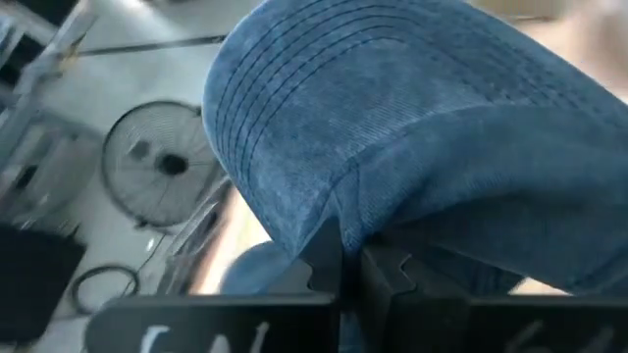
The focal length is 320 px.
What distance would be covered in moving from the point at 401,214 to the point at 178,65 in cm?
285.6

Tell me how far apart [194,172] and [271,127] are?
1469 mm

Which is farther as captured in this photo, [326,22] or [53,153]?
[53,153]

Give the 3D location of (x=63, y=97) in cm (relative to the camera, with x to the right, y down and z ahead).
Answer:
(-259.0, -83.8, 321.1)

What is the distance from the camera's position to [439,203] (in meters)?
0.097

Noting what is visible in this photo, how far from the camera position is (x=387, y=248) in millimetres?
80

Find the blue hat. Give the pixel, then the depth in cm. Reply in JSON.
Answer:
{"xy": [422, 138], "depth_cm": 9.6}

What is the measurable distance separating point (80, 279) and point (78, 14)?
339.2cm

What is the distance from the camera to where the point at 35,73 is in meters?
3.258

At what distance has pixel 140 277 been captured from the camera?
1.740 meters

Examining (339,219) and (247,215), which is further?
(247,215)

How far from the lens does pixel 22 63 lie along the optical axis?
317.6 cm

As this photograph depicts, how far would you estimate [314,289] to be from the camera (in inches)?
2.38

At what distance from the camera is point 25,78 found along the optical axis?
10.503ft

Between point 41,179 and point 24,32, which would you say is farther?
point 24,32

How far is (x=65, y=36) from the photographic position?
134.34 inches

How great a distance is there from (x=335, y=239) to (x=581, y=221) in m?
0.087

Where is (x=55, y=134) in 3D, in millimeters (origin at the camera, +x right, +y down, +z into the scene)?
(-1986, -340, 2387)
